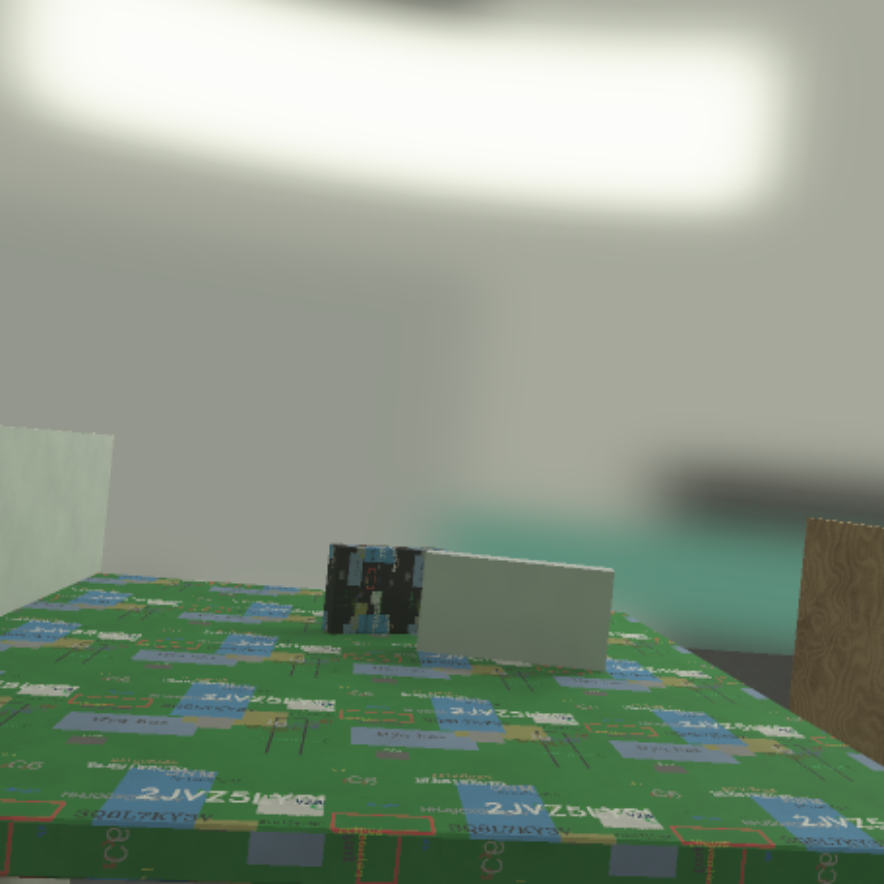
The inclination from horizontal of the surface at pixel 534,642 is 90°.
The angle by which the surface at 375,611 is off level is 90°.
